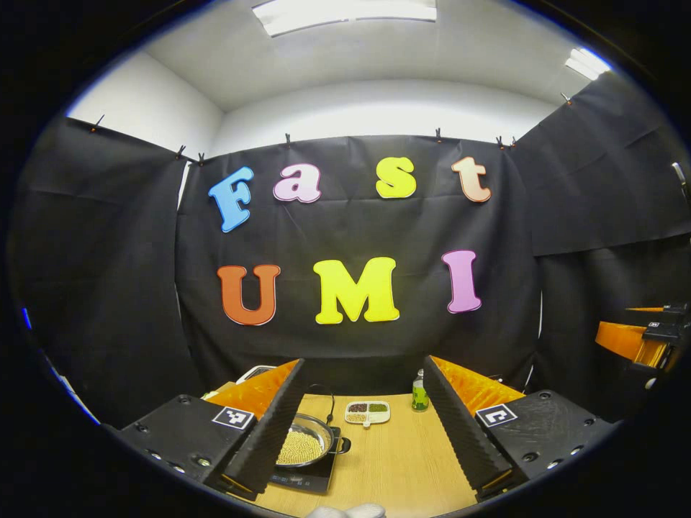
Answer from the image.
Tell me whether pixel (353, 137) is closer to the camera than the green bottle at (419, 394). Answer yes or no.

no

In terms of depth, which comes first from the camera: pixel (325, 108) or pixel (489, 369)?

Pixel (489, 369) is in front.

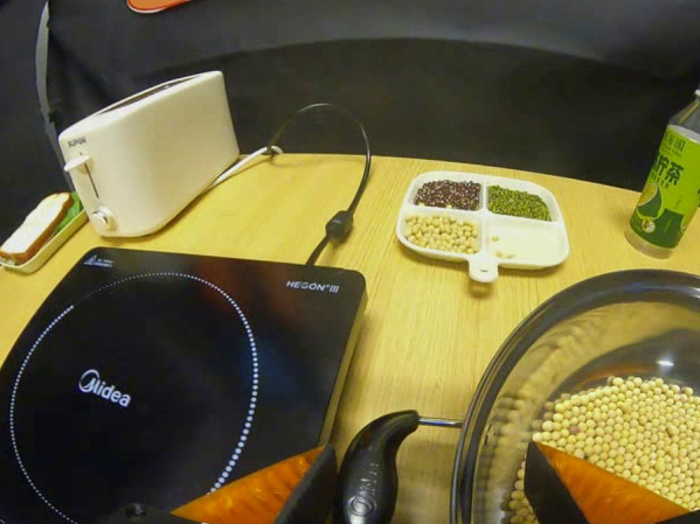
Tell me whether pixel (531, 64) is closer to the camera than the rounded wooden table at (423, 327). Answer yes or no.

no

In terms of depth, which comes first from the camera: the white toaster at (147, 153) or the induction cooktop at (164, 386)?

The induction cooktop is in front.

